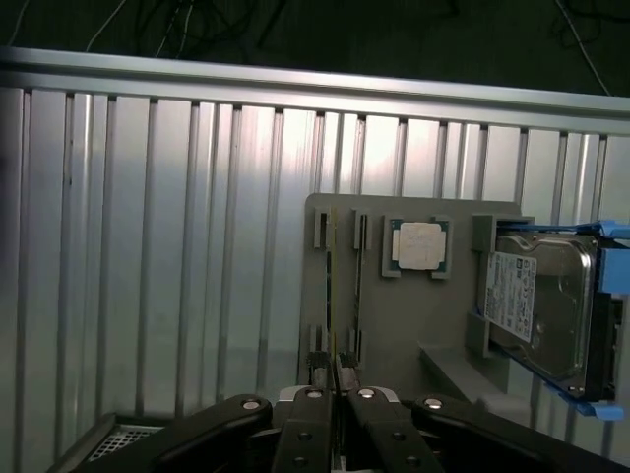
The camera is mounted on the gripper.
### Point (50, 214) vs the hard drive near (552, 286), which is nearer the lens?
the hard drive near (552, 286)

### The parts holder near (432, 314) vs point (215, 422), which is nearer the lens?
point (215, 422)

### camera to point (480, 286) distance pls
0.357 metres

